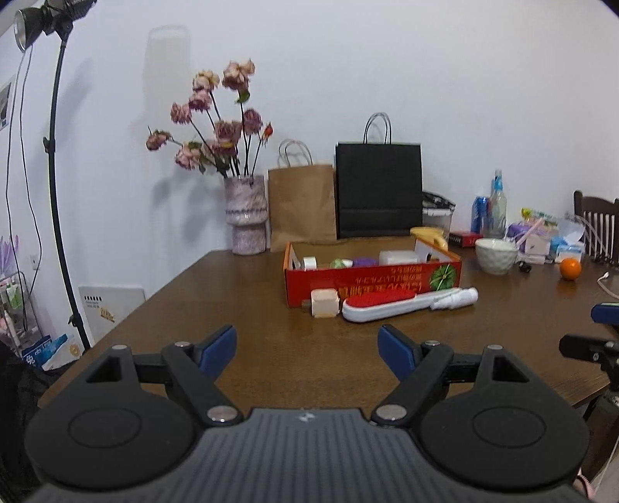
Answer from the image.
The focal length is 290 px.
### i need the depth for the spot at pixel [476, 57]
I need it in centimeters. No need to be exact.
around 75cm

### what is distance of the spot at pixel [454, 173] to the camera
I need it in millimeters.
around 881mm

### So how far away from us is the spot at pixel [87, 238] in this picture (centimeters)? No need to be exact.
around 99cm

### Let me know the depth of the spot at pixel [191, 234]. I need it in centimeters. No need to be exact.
around 98cm

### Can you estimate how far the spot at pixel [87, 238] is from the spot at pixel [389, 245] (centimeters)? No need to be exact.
around 121cm

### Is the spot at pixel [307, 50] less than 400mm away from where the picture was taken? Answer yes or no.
no

